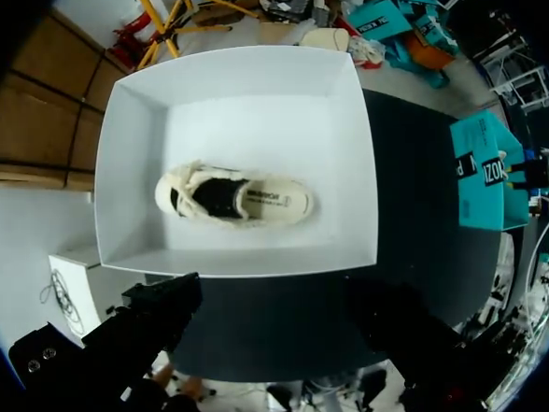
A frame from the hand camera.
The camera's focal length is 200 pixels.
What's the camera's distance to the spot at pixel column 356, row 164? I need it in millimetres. The spot at pixel column 356, row 164 appears at a camera distance of 255 millimetres.
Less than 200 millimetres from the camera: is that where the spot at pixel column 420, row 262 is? No.
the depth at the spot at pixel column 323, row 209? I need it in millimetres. The spot at pixel column 323, row 209 is at a depth of 345 millimetres.
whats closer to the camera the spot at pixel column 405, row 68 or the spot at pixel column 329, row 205 Looking at the spot at pixel column 405, row 68 and the spot at pixel column 329, row 205, what sits nearer the lens is the spot at pixel column 329, row 205.
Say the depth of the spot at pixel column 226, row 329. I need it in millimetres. The spot at pixel column 226, row 329 is at a depth of 340 millimetres.
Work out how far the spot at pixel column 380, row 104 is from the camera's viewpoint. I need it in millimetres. The spot at pixel column 380, row 104 is at a depth of 353 millimetres.
